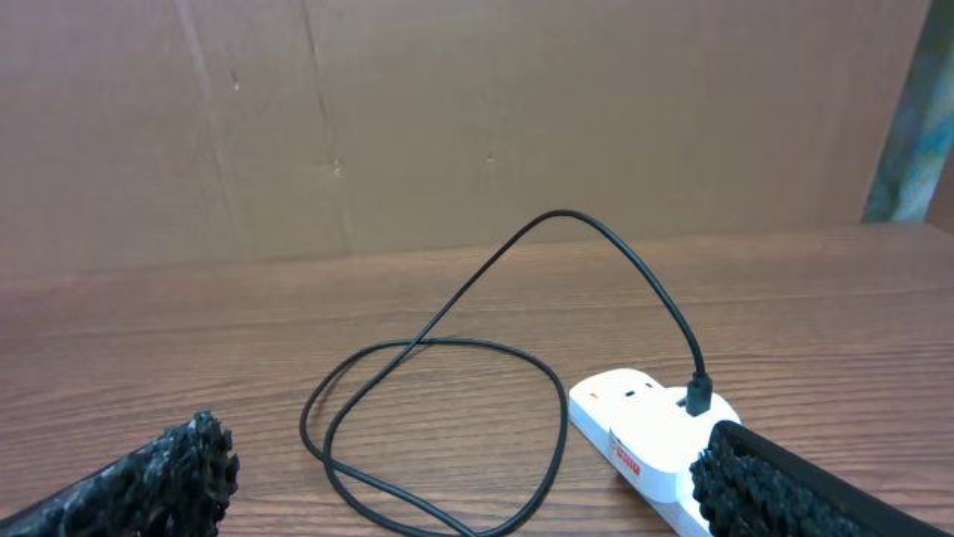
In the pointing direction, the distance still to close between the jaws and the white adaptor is one hundred thirty-seven millimetres.
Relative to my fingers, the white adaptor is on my right.
